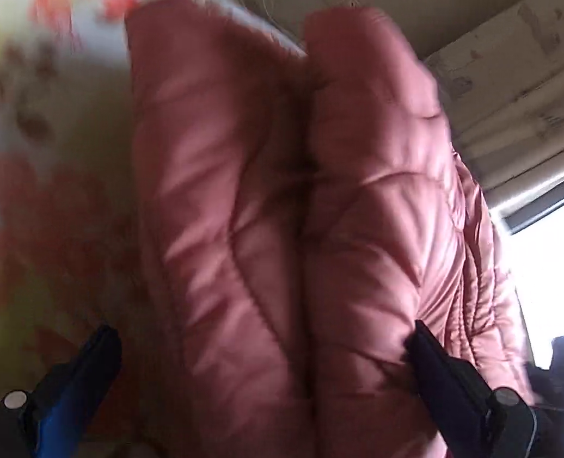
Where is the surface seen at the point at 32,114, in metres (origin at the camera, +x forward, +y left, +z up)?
(0.122, 0.119, 0.057)

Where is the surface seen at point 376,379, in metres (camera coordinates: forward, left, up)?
(0.086, -0.027, -0.042)

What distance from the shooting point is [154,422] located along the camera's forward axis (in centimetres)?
10.4

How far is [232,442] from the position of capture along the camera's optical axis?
0.246ft

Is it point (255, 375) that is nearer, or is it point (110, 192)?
point (255, 375)

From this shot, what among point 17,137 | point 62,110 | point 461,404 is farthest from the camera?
point 62,110

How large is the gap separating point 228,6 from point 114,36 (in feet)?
0.750

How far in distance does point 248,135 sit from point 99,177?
82 mm

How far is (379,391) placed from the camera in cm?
8.5

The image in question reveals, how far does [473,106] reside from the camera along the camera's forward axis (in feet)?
2.653

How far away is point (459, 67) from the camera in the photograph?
2.661ft

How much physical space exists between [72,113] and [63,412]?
14.2 cm

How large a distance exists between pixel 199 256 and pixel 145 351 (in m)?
0.059

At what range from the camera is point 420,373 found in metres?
0.092

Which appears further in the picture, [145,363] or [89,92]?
[89,92]

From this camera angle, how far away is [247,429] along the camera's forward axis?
7.6 cm

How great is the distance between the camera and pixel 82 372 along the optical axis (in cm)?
7.5
